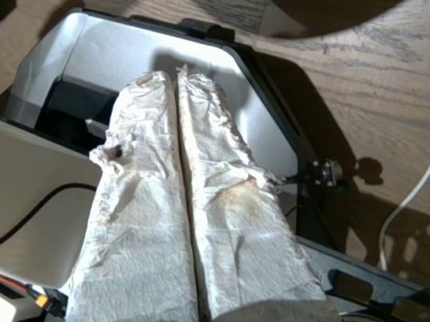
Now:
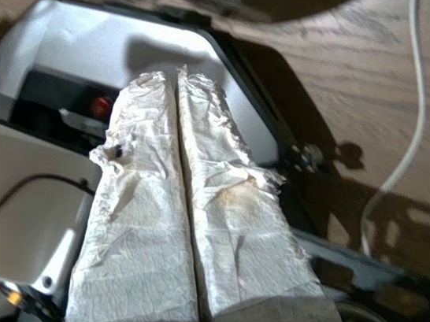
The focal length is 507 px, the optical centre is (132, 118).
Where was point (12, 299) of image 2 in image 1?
[39, 302]
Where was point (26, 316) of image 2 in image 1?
[52, 319]
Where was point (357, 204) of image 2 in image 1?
[376, 219]
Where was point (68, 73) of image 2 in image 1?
[95, 84]
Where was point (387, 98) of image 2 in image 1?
[408, 116]
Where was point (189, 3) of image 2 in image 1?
[213, 17]
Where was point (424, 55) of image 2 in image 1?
out of view
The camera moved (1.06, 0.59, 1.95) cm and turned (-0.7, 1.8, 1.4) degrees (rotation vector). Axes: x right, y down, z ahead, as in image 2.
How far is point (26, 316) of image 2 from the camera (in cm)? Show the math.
In image 1: (52, 319)
Lens distortion: small
Without the rotation = (52, 319) rotated by (0.7, -1.8, -1.4) degrees = (41, 315)
Shift in x = 41 - 26 = 15 px
Pixels from centre = 41 - 132 = -91 px
Depth = (focal length * move right - pixels from centre * move ahead) / shift = (507 * 1.06 - (-91) * 1.95) / 15 = (537.42 - (-177.45)) / 15 = 714.87 / 15 = 47.7 cm
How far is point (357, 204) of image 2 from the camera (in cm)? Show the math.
In image 1: (376, 219)
Lens distortion: small
Without the rotation = (376, 219) rotated by (0.7, -1.8, -1.4) degrees = (358, 205)
Shift in x = 358 - 357 = 1 px, too small to triangulate
Depth by eye ≈ 80.6 cm
